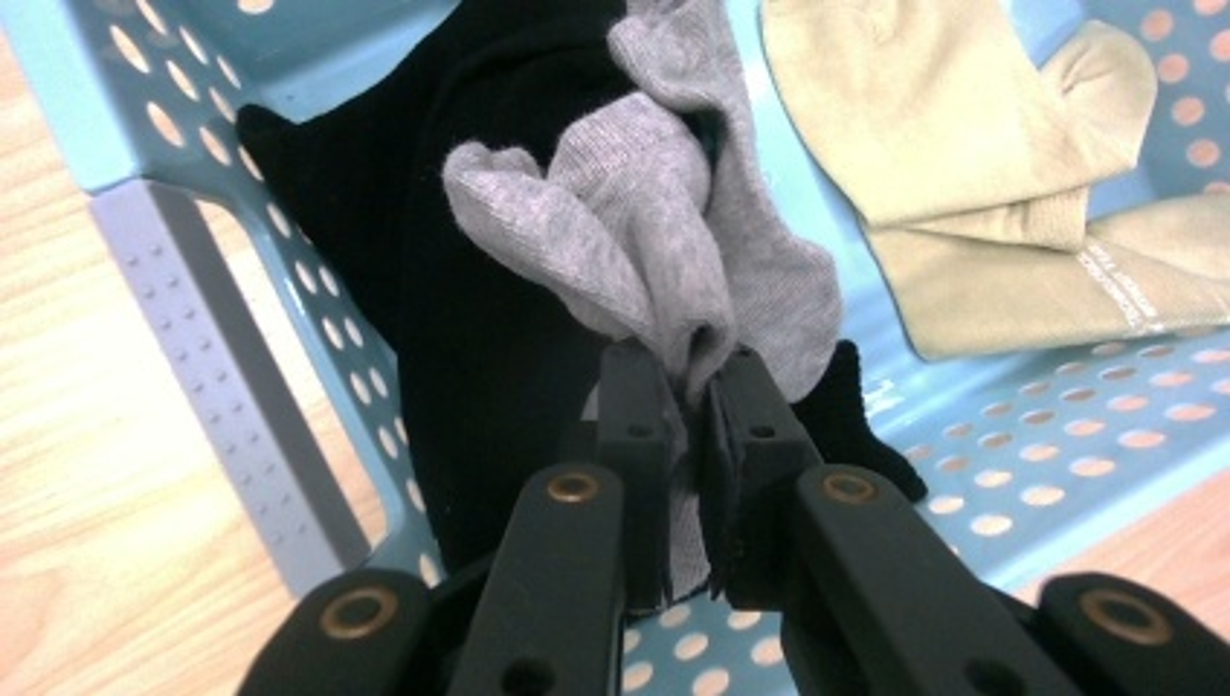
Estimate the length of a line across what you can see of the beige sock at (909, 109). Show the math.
Real size ≈ 11.7 cm
Edges: (782, 93), (1141, 140)
Size in pixels = √((1141 − 782)² + (140 − 93)²) = 362 px
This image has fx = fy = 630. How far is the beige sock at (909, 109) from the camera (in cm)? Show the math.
Depth = focal length × real size / size in pixels = 630 × 11.7 / 362 = 20.4 cm
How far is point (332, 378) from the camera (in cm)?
14.3
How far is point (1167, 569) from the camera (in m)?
0.24
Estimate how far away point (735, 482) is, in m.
0.08
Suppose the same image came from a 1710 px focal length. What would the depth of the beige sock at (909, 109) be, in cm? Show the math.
Depth = focal length × real size / size in pixels = 1710 × 11.7 / 362 = 55.3 cm
